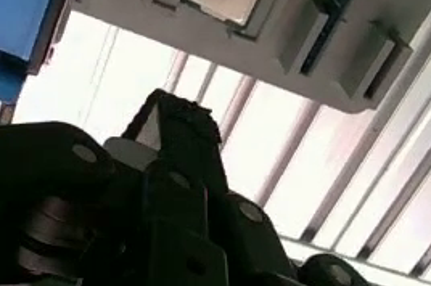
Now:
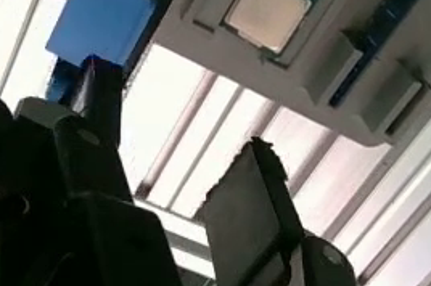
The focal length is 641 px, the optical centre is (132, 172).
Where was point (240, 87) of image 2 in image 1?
[212, 64]
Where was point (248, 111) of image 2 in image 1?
[225, 89]
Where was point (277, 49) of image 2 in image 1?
[242, 20]
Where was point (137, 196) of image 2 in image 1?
hidden
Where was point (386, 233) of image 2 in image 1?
[384, 202]
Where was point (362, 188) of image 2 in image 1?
[353, 157]
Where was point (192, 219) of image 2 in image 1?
hidden
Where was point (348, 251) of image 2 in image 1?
[346, 224]
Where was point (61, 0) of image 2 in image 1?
out of view
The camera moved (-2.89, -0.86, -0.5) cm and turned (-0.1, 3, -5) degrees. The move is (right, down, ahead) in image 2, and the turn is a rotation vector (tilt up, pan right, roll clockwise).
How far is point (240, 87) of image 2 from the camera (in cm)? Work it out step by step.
In image 1: (212, 64)
Lens distortion: small
With the camera's turn undone = (212, 64) rotated by (0.1, -3, 5) degrees = (187, 69)
Parallax in x = 187 − 240 = -53 px
Pixels from centre = 187 − 132 = 55 px
Depth = (focal length × move right − pixels from centre × move ahead) ÷ parallax = (641 × (-2.89) − 55 × (-0.5)) ÷ (-53) = (-1852.49 − (-27.5)) ÷ (-53) = -1824.99 ÷ (-53) = 34.4 cm
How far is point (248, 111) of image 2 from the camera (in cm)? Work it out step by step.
In image 1: (225, 89)
Lens distortion: small
With the camera's turn undone = (225, 89) rotated by (0.1, -3, 5) degrees = (198, 95)
Parallax in x = 198 − 248 = -50 px
Pixels from centre = 198 − 132 = 66 px
Depth = (focal length × move right − pixels from centre × move ahead) ÷ parallax = (641 × (-2.89) − 66 × (-0.5)) ÷ (-50) = (-1852.49 − (-33)) ÷ (-50) = -1819.49 ÷ (-50) = 36.4 cm
